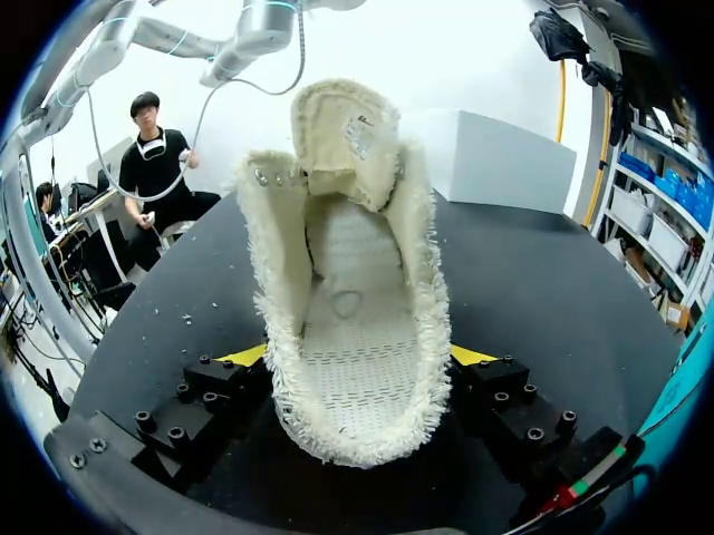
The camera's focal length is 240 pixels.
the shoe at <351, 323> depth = 13.0 cm
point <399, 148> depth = 10.7 cm
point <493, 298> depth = 16.1 cm
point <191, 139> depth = 122.1 cm
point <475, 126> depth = 26.1 cm
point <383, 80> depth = 111.3 cm
